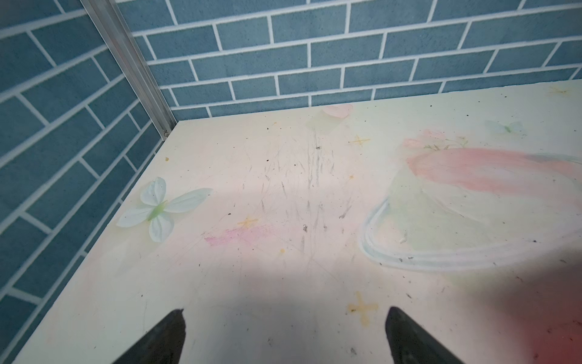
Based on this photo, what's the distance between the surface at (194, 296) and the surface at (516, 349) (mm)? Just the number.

244

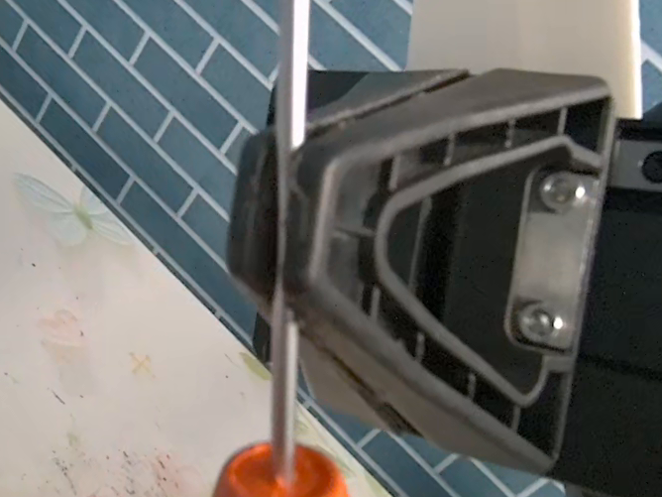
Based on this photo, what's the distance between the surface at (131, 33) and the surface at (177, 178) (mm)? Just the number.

134

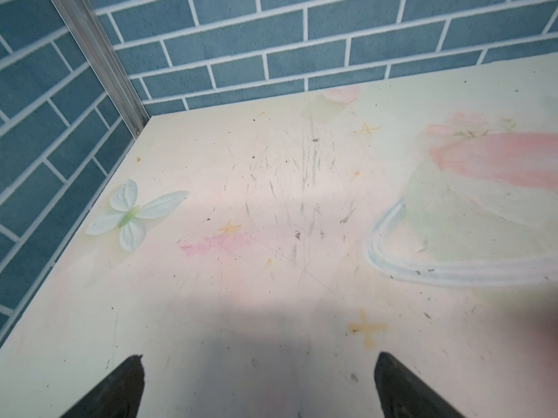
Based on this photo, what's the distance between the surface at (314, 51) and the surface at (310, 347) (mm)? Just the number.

362

